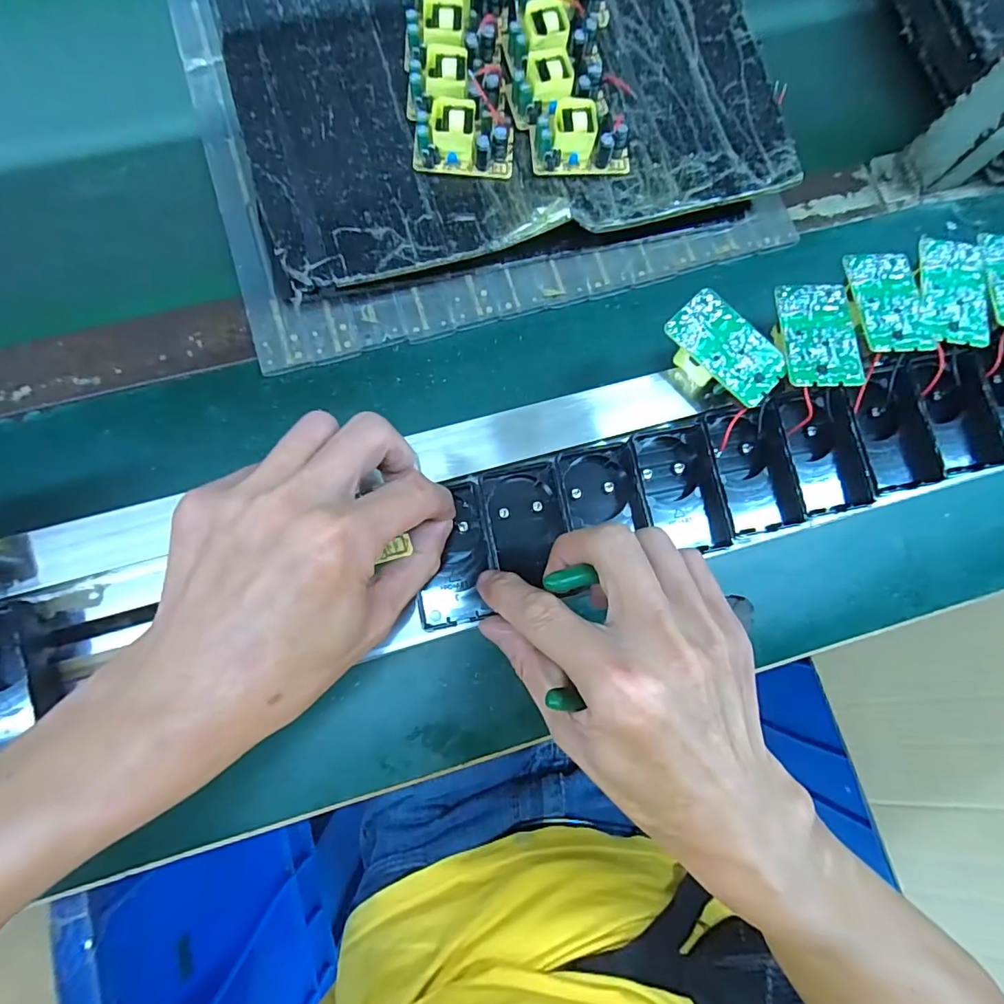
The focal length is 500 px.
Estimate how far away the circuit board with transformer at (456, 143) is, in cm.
32.0
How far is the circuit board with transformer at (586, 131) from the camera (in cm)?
32.6
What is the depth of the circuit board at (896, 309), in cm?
27.9
